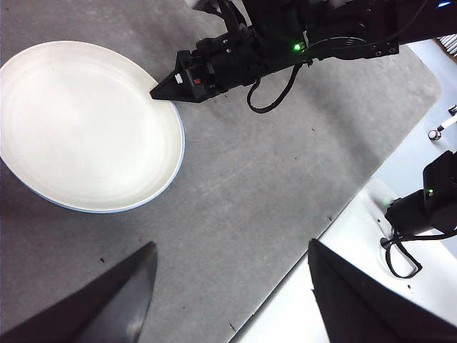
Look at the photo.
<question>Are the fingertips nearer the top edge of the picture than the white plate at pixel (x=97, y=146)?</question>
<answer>No.</answer>
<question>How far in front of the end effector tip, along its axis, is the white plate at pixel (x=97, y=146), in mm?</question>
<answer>I'd say 231 millimetres.</answer>
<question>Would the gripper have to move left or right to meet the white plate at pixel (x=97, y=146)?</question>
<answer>Left, as far as I can tell.</answer>
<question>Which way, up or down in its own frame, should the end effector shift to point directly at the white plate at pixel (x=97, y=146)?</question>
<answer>It's down in the gripper's frame.</answer>
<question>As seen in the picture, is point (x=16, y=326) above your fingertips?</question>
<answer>No.</answer>
